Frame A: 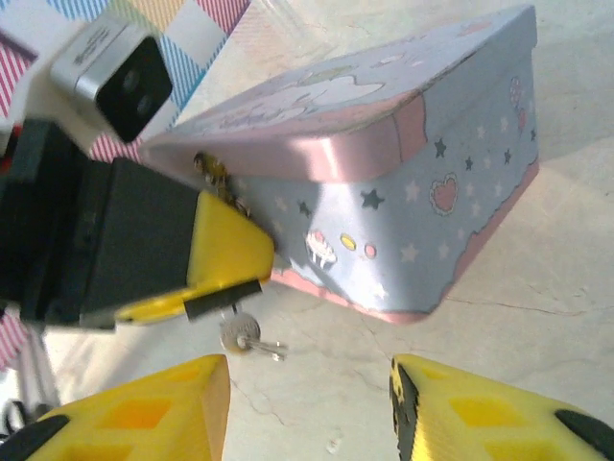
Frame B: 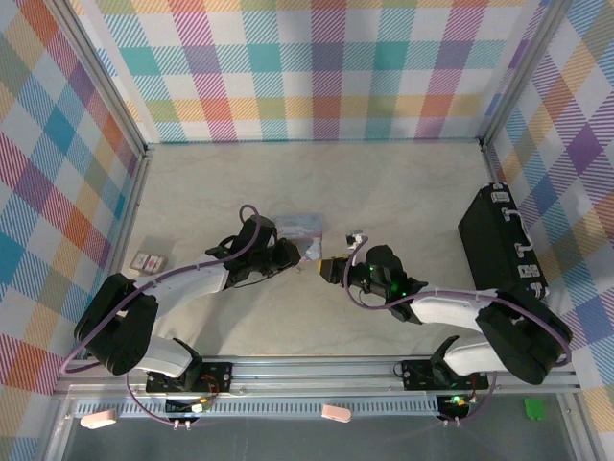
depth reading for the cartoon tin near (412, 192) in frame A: 4.5 in.
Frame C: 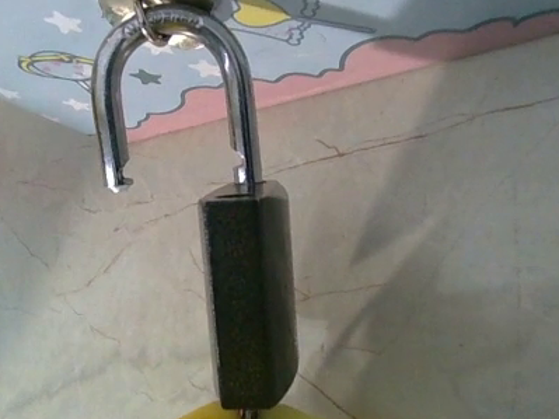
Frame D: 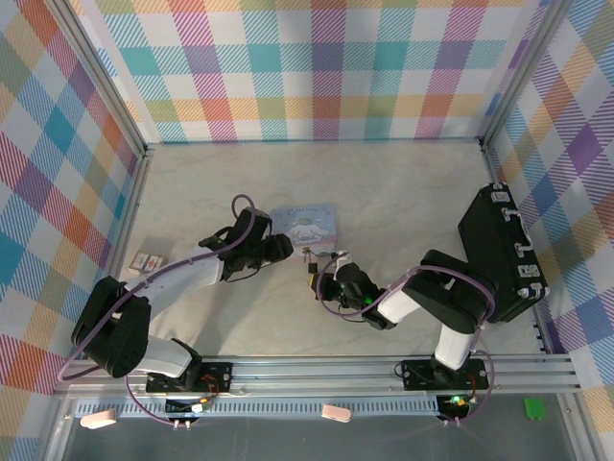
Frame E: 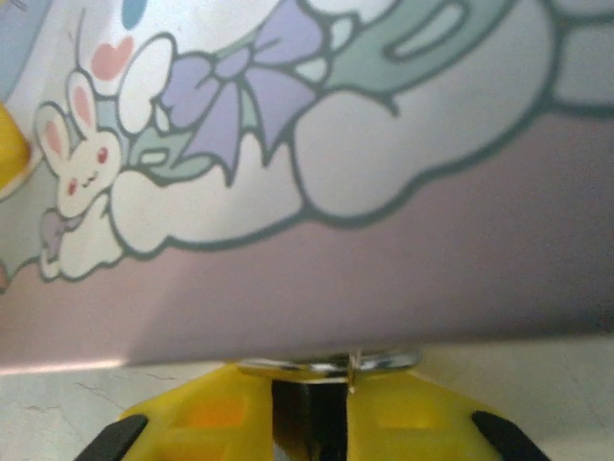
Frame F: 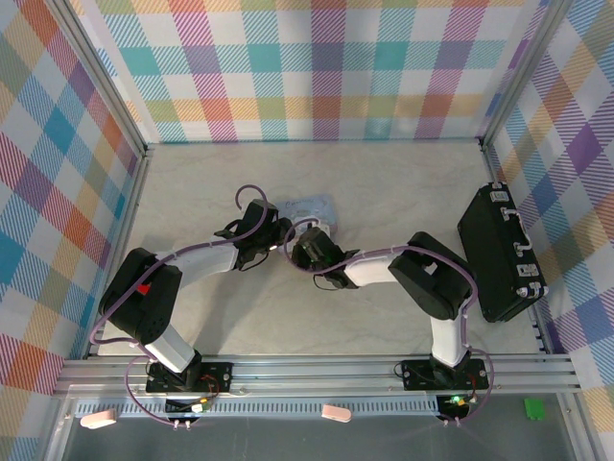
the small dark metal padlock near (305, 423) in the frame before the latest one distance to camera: 3.0 in.
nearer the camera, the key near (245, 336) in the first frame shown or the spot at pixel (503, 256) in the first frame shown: The key near (245, 336) in the first frame shown.
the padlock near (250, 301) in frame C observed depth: 2.8 in.
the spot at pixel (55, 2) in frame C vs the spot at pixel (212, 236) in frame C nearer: The spot at pixel (212, 236) in frame C.
